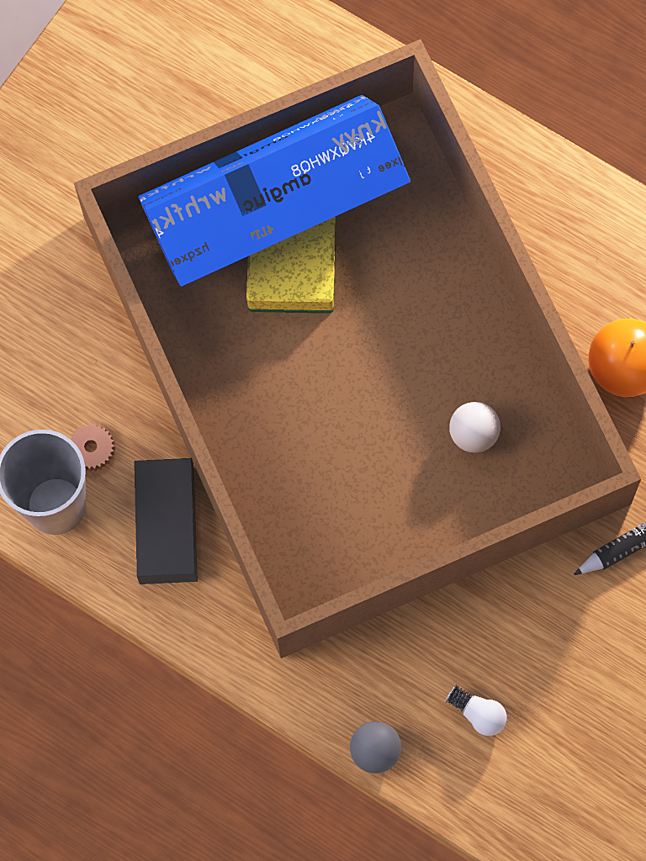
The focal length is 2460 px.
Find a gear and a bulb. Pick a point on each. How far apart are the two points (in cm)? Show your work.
Gear: at (97, 439), depth ~ 194.1 cm
Bulb: at (479, 711), depth ~ 185.8 cm
Offset across the image ~ 36.0 cm
Depth offset = 194.1 - 185.8 = 8.3 cm
Distance = sqrt(offset across the image**2 + depth offset**2) = sqrt(36.0**2 + 8.3**2) = 36.9 cm
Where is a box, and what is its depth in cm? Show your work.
Position in the image: (274, 188)
Edges: (158, 241), (391, 136)
Size in the image = sqrt((391 - 158)**2 + (241 - 136)**2) = 256 px
Actual size ~ 19.7 cm
Depth = focal length * actual size / size in the image = 2460 * 19.7 / 256 = 189.3 cm
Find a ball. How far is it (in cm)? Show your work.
Position in the image: (375, 747)
Edges: (375, 721), (375, 773)
Size in the image = 773 - 721 = 52 px
Actual size ~ 3.8 cm
Depth = focal length * actual size / size in the image = 2460 * 3.8 / 52 = 179.8 cm
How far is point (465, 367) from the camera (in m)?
1.960
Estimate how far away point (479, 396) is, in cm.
195.3
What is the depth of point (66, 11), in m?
2.059
